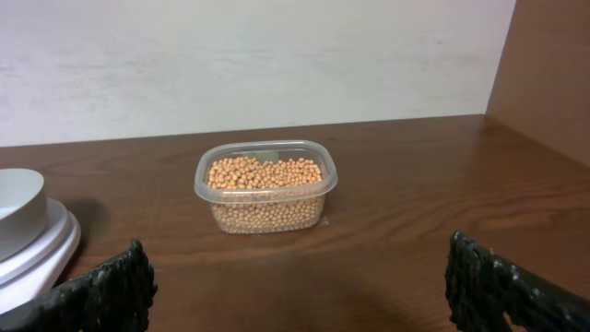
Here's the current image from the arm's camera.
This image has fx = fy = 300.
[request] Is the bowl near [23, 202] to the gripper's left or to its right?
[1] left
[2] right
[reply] 1
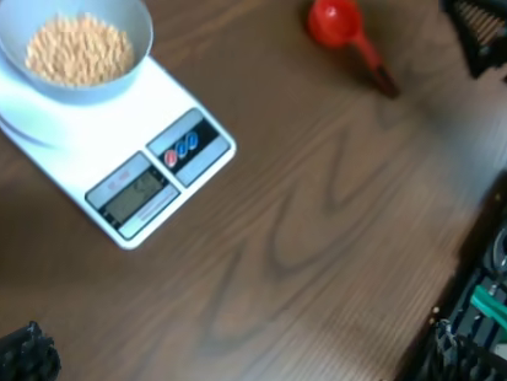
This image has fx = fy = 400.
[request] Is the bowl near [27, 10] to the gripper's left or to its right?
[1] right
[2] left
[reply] 2
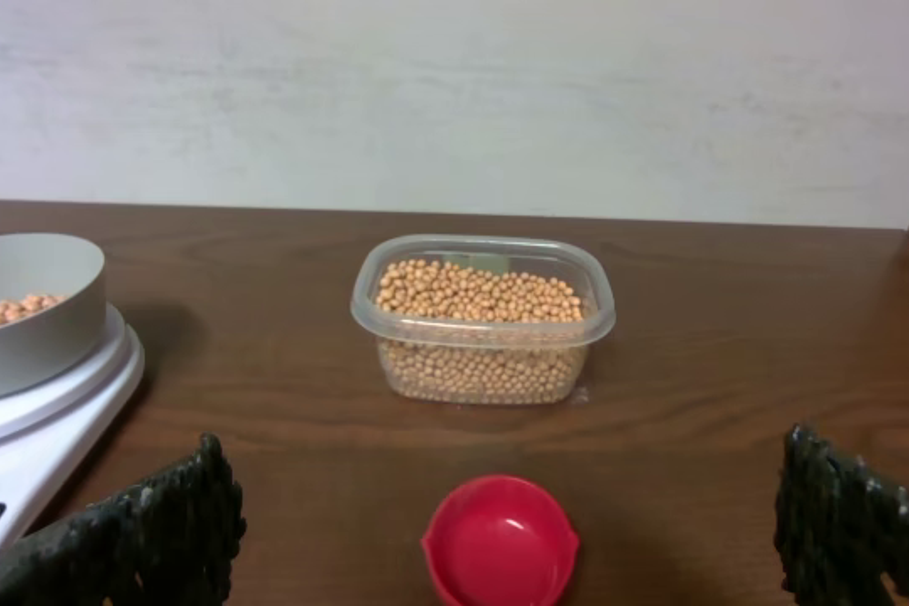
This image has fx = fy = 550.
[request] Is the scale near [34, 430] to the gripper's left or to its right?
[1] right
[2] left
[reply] 2
